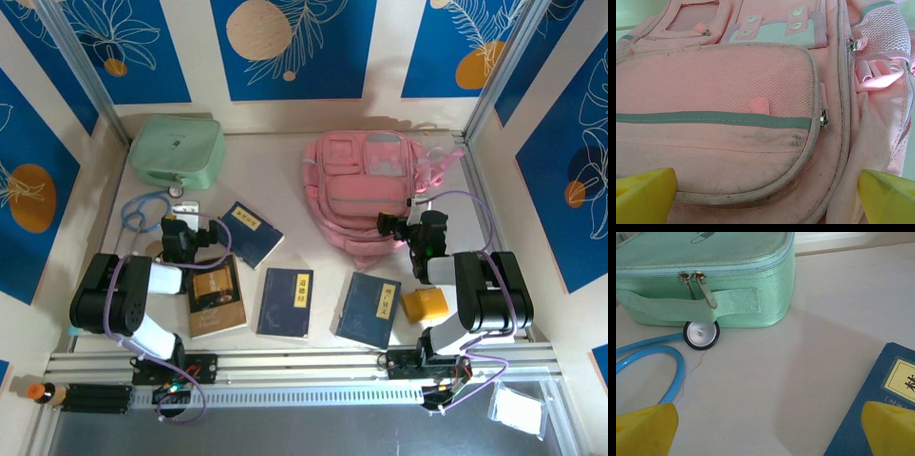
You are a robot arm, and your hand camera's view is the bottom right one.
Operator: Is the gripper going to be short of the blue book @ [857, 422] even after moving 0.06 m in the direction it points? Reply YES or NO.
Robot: NO
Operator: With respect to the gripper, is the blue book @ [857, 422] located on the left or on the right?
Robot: That's right.
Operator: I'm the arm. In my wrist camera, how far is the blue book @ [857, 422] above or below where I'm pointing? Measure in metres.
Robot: Target offset 0.043 m down.
